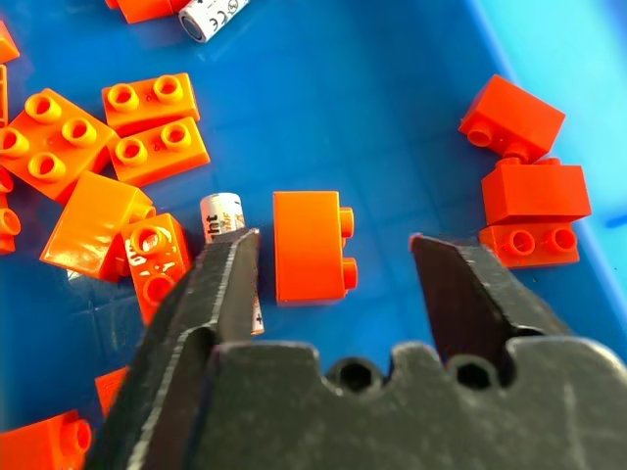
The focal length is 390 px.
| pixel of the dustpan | not in this picture |
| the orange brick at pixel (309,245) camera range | 4.1 in |
